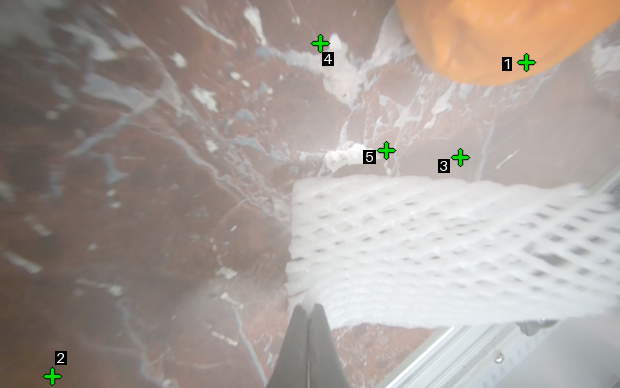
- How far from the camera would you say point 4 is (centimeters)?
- roughly 8.1 centimetres
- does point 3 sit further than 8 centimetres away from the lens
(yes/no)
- yes
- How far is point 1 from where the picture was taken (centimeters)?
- roughly 6.5 centimetres
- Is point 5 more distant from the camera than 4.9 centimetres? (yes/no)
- yes
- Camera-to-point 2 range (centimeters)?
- roughly 8.8 centimetres
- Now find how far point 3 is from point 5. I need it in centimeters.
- roughly 4.9 centimetres
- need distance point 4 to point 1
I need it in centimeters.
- roughly 6.5 centimetres
